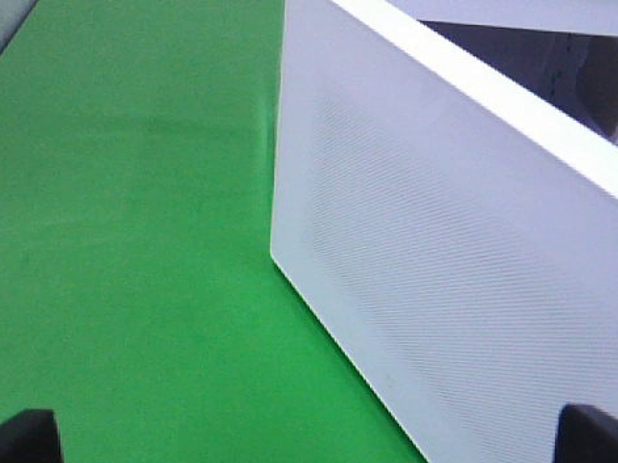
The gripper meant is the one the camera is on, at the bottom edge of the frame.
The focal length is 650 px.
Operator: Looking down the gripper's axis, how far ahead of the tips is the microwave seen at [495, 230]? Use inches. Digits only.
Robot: 6.9
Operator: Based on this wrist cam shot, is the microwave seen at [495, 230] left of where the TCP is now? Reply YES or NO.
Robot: NO.
